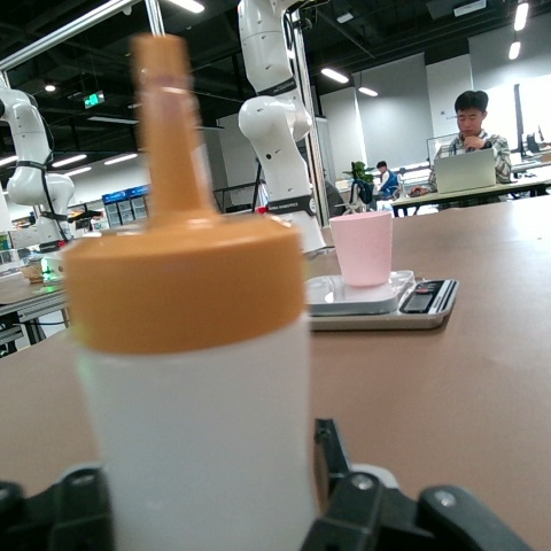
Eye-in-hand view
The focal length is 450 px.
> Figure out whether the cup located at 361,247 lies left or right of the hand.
Hmm, right.
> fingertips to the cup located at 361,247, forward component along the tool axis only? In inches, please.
14.1 in from the fingertips.
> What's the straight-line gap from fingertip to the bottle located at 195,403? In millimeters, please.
76 mm from the fingertips.
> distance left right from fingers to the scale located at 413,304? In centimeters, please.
Roughly 17.4 cm right for the scale located at 413,304.
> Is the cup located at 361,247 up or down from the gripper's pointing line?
In gripper coordinates, the vertical direction toward the cup located at 361,247 is up.
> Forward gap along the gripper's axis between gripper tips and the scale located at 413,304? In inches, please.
12.6 in.
